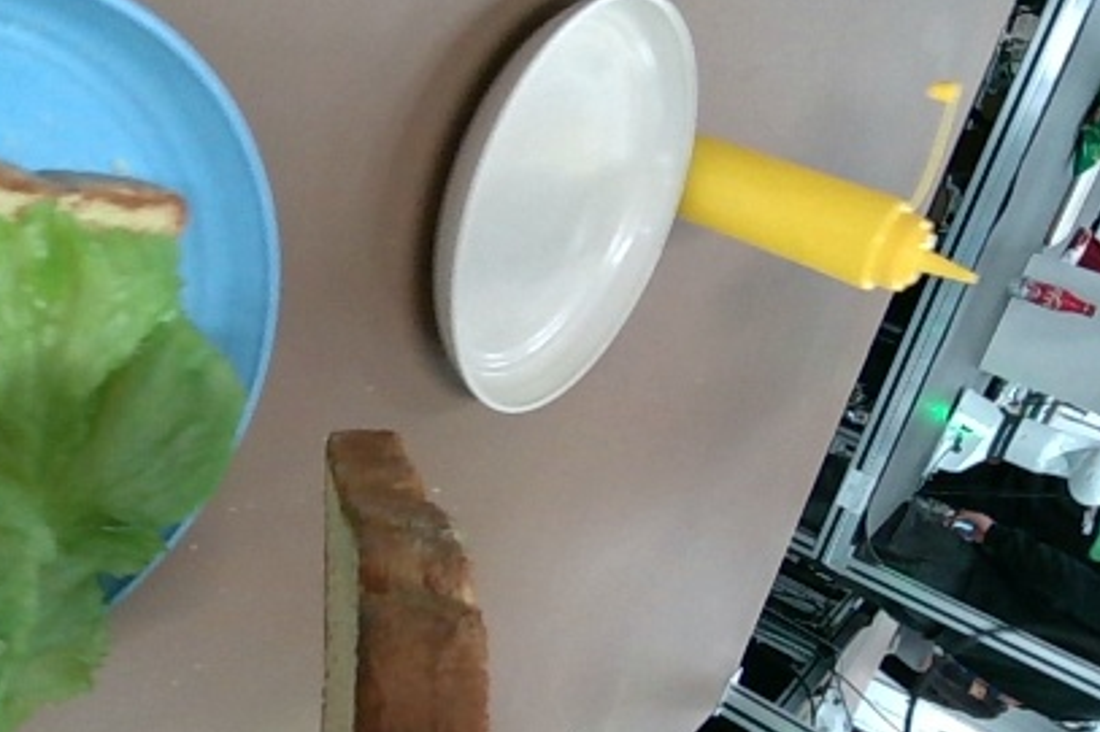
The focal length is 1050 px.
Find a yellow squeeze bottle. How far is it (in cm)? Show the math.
Position in the image: (817, 220)
Edges: (816, 267), (844, 180)
Size in pixels = sqrt((844 - 816)^2 + (267 - 180)^2) = 91 px
Real size ≈ 4.9 cm
Depth = focal length * real size / size in pixels = 1050 * 4.9 / 91 = 56.5 cm
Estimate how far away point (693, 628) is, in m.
1.25
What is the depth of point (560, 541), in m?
0.75
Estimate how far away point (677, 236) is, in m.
0.69
